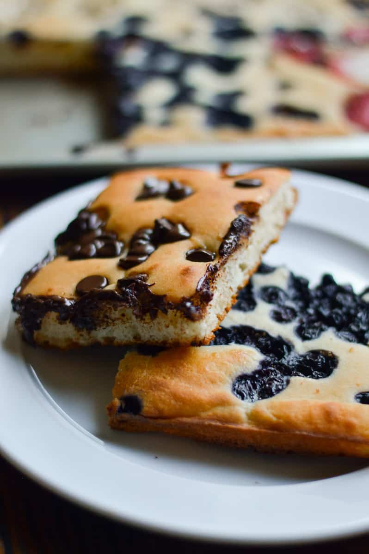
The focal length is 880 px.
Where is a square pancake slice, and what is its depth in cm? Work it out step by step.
Location: (155, 258)
Opposite edges: (19, 327), (292, 188)
Span in the image = √((292 - 19)² + (327 - 188)²) = 306 px
True span ≈ 9.8 cm
Distance from the camera = focal length × true span / span in the image = 880 × 9.8 / 306 = 28.2 cm
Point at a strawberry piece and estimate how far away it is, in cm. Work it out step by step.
Location: (300, 46)
Opposite edges: (274, 36), (323, 55)
Span in the image = √((323 - 274)² + (55 - 36)²) = 53 px
True span ≈ 2.6 cm
Distance from the camera = focal length × true span / span in the image = 880 × 2.6 / 53 = 43.2 cm
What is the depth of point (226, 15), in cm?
46.3
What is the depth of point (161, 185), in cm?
30.5
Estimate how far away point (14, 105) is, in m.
0.433
